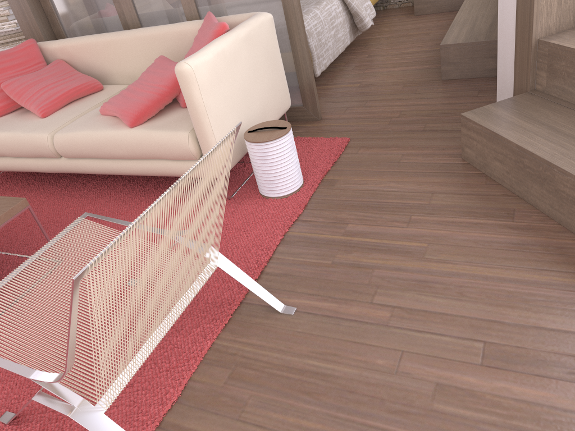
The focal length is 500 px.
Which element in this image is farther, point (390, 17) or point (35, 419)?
point (390, 17)

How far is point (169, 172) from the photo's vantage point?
2.58 m

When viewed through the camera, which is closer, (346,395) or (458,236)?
(346,395)

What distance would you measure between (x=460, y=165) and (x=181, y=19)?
2.07 meters

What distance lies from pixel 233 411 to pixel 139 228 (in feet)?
2.40

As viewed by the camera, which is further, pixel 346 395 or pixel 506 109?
pixel 506 109

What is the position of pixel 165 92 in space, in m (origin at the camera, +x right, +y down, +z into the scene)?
(-0.63, -0.64, 2.59)

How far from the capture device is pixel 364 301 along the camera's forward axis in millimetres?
1797

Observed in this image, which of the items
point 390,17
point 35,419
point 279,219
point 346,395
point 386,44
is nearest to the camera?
point 346,395

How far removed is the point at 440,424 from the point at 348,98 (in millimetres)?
2535

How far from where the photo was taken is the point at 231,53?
244 centimetres

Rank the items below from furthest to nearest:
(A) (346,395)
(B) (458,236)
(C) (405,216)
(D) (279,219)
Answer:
(D) (279,219) > (C) (405,216) > (B) (458,236) > (A) (346,395)

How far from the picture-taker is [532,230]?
1.92 meters

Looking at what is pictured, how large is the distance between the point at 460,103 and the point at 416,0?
2329mm

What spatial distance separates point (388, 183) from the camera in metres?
2.43

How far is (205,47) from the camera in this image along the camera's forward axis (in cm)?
232

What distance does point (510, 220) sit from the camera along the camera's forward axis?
200cm

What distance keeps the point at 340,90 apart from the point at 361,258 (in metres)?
1.98

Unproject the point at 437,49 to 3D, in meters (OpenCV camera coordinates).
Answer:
(1.18, -1.31, 3.94)

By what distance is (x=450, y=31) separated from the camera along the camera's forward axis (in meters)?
3.46

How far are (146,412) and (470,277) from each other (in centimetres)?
119

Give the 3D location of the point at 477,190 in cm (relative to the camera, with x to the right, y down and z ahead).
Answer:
(85, -11, 222)

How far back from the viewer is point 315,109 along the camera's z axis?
3222 millimetres
